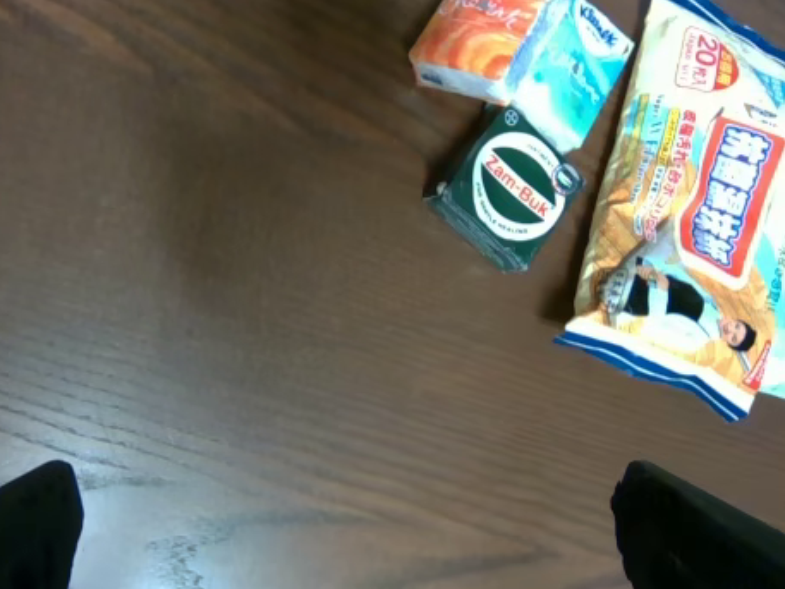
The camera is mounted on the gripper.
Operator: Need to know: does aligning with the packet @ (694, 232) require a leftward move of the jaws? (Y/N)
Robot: N
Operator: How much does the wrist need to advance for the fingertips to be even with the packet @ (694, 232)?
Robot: That'd be 210 mm.
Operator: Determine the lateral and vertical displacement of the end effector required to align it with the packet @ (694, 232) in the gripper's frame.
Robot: The gripper should go 188 mm right and 27 mm down.
